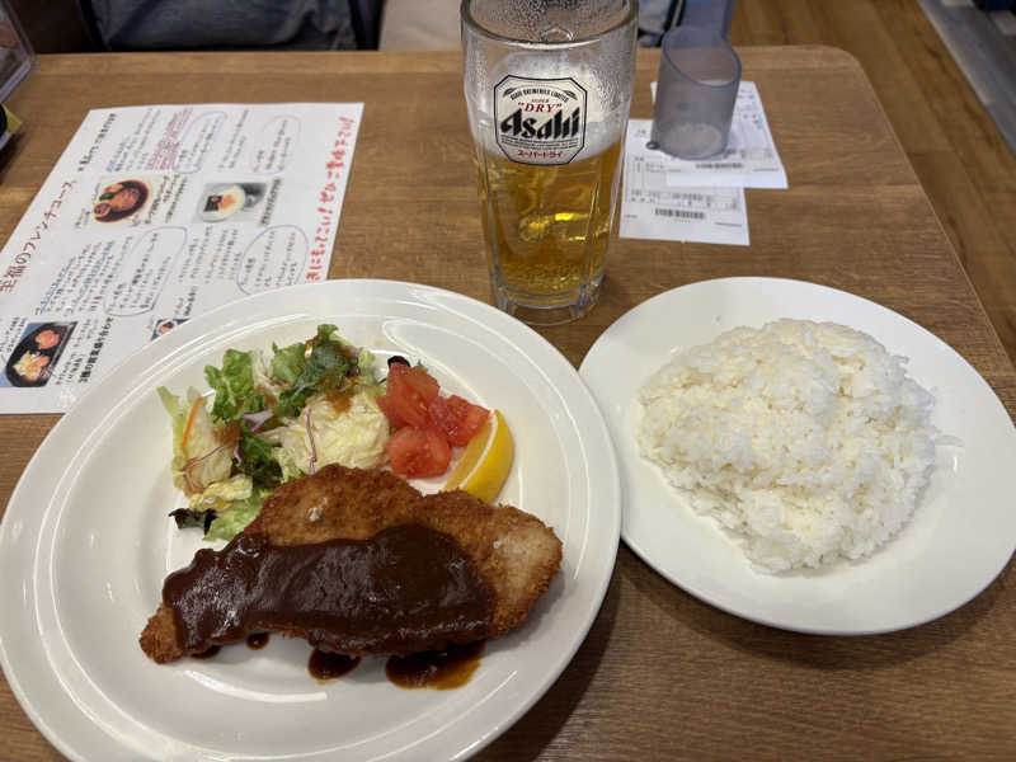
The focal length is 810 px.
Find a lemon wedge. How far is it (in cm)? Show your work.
Pixel: (485, 461)
Edges: (469, 493), (503, 415)
Apparent size = sqrt((503 - 469)**2 + (493 - 415)**2) = 85 px
Actual size ~ 3.9 cm
Depth = focal length * actual size / apparent size = 810 * 3.9 / 85 = 37.2 cm
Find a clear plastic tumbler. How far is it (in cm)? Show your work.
Pixel: (695, 93)
Edges: (687, 158), (702, 27)
Apparent size = sqrt((702 - 687)**2 + (158 - 27)**2) = 132 px
Actual size ~ 8.8 cm
Depth = focal length * actual size / apparent size = 810 * 8.8 / 132 = 54.0 cm
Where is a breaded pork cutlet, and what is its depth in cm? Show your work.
Pixel: (374, 518)
Edges: (164, 591), (560, 545)
Apparent size = sqrt((560 - 164)**2 + (591 - 545)**2) = 399 px
Actual size ~ 16.3 cm
Depth = focal length * actual size / apparent size = 810 * 16.3 / 399 = 33.1 cm
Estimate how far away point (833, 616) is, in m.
0.32
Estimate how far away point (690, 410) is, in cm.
37.0
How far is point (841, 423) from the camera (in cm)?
36.4
